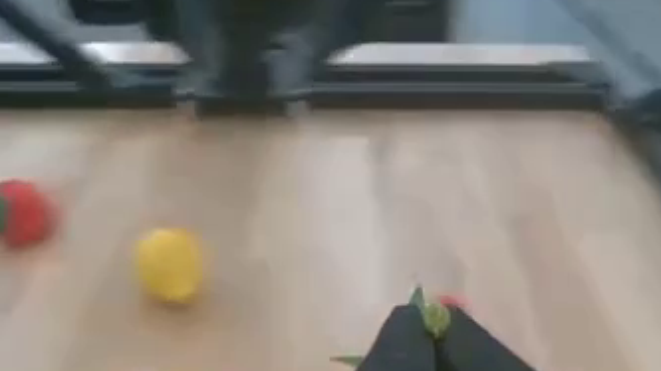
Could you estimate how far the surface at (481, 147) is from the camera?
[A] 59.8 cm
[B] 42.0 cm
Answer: A
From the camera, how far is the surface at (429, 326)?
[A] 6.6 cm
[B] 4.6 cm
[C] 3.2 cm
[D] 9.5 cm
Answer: D
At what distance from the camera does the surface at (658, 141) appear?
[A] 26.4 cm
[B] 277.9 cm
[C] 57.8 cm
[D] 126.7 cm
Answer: C
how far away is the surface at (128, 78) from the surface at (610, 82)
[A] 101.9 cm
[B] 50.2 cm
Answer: B
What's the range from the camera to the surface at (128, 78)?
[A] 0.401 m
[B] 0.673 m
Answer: B
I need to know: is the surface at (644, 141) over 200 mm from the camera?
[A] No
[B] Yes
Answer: B
